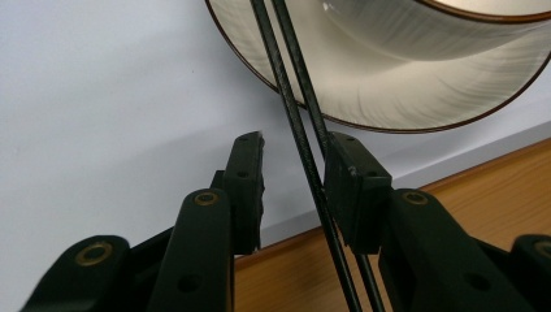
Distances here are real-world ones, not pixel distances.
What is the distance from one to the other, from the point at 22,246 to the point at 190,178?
8.1 cm

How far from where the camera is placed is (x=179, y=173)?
0.455 feet

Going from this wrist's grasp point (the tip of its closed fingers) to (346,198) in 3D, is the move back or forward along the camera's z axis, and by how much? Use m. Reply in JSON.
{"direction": "back", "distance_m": 0.023}

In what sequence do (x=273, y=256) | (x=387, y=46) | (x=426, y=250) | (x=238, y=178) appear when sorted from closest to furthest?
(x=426, y=250) < (x=238, y=178) < (x=387, y=46) < (x=273, y=256)

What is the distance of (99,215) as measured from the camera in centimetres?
13.3

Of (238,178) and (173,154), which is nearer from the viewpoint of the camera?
(238,178)

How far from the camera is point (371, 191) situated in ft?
0.254

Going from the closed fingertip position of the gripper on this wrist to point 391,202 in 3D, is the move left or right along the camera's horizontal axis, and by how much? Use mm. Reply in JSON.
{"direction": "right", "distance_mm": 26}

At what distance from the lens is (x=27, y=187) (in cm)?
13.2

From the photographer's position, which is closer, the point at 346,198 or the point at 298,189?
the point at 346,198

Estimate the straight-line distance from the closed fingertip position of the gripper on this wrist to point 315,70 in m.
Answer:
0.055

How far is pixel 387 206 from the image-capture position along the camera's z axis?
77 mm

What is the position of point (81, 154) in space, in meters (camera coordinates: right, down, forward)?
(-0.095, -0.001, 0.136)

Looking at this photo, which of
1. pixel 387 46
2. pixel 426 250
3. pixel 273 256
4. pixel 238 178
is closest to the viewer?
pixel 426 250

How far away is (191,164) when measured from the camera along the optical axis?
0.458 ft

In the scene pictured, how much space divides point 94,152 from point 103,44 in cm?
5.6

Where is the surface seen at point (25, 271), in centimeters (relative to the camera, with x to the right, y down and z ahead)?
(-11.4, 5.2, 12.7)

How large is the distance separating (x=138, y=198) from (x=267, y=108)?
0.254 ft

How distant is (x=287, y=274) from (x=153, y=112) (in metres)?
0.103

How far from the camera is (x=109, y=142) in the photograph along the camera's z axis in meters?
0.138

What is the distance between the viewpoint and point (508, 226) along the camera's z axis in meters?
0.141

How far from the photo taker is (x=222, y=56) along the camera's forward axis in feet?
0.489

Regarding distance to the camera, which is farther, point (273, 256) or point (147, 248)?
point (273, 256)

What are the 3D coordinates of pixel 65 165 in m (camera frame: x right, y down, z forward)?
(-0.101, 0.005, 0.135)

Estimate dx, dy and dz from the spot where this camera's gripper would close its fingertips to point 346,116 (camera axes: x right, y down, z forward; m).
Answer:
(0.026, -0.013, 0.016)

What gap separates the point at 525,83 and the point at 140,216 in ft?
0.610

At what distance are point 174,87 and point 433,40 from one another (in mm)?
116
